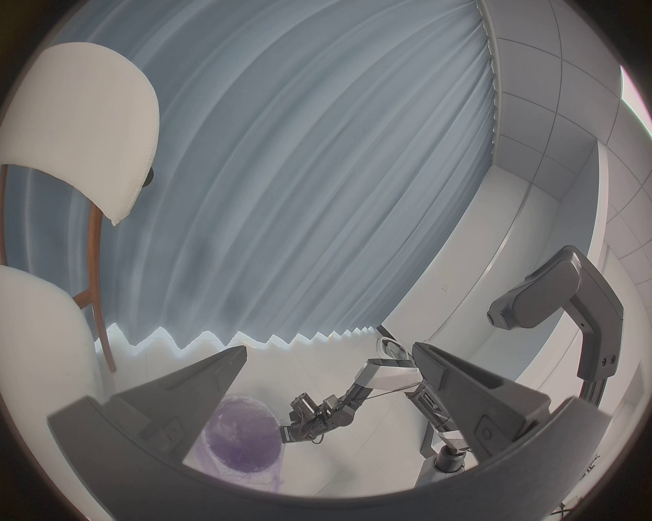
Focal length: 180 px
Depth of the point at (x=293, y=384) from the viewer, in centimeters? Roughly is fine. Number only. 80
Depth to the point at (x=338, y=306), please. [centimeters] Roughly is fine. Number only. 112
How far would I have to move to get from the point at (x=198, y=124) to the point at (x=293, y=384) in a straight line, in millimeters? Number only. 1084
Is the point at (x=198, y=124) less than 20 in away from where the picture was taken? Yes.
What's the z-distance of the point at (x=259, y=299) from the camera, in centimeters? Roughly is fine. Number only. 74
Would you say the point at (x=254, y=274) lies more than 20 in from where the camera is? Yes.
